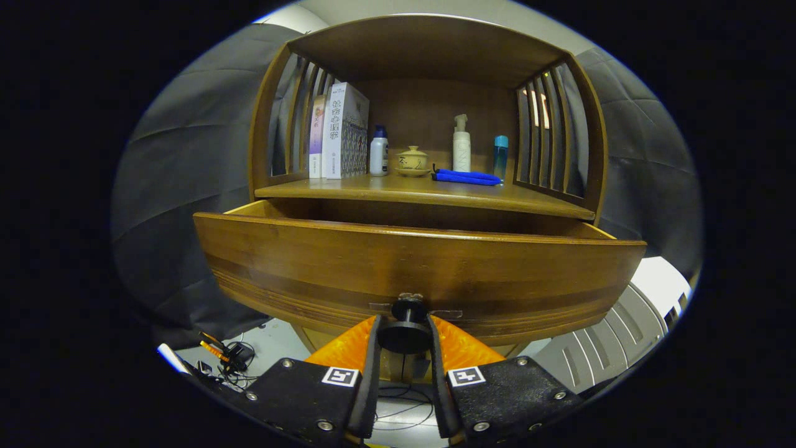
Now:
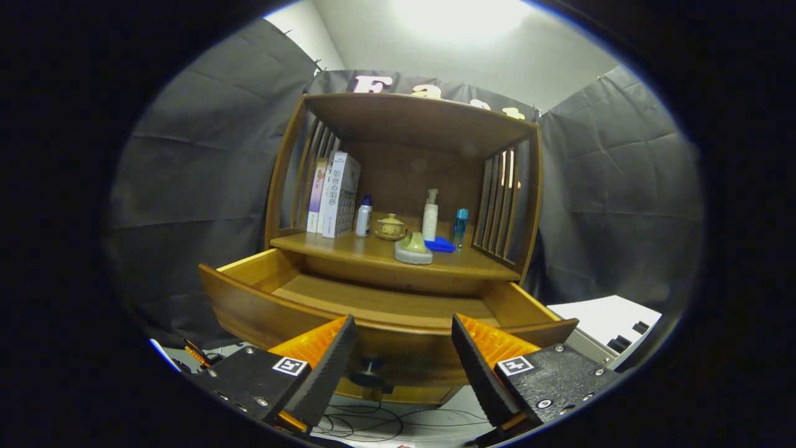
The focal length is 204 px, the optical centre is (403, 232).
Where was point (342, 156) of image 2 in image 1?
[341, 86]
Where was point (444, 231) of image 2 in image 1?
[480, 165]
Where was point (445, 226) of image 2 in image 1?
[480, 160]
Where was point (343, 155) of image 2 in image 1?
[342, 85]
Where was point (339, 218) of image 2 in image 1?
[346, 154]
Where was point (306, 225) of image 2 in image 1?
[307, 171]
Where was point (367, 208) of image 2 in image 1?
[381, 140]
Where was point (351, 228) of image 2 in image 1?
[364, 168]
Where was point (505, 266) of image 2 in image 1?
[569, 201]
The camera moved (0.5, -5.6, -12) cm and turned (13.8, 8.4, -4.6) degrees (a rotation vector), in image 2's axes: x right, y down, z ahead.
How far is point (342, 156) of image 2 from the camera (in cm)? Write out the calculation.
Match in image 1: (341, 86)
Lens distortion: too large to triangulate
Depth by eye ≈ 47.1 cm
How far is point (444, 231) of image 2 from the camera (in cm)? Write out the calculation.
Match in image 1: (480, 165)
Lens distortion: too large to triangulate
Depth by eye ≈ 71.1 cm
